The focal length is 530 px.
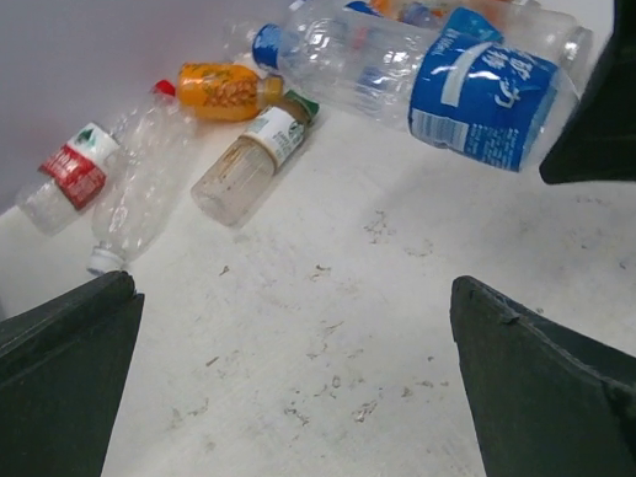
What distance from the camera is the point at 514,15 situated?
53.9 cm

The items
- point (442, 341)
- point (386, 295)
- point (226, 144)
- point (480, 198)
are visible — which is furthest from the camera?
point (226, 144)

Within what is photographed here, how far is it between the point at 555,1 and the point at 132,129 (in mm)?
524

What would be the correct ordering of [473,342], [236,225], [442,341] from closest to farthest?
[473,342] < [442,341] < [236,225]

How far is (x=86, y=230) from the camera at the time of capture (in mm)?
587

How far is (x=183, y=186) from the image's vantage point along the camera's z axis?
0.595m

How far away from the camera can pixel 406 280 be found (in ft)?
1.520

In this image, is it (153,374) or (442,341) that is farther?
(153,374)

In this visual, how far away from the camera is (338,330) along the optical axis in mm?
452

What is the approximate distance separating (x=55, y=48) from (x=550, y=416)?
24.40 inches

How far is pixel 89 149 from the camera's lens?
0.589m

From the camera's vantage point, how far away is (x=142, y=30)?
60.8 centimetres

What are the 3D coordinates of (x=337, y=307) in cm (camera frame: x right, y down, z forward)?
(1.7, 6.0, 46.3)

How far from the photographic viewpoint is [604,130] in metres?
0.256

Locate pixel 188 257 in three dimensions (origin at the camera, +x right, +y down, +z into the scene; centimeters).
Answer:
(-13.0, 1.9, 53.4)

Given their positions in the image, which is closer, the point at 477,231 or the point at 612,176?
the point at 612,176

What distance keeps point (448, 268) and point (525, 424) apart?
371 millimetres

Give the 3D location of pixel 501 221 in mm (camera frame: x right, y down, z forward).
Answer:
(163, -15, 475)

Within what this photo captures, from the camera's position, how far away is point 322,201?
0.536 metres

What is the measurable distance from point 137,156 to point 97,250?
0.443ft

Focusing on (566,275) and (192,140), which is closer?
(566,275)

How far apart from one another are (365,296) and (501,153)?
0.665 ft

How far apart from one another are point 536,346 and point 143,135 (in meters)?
0.591
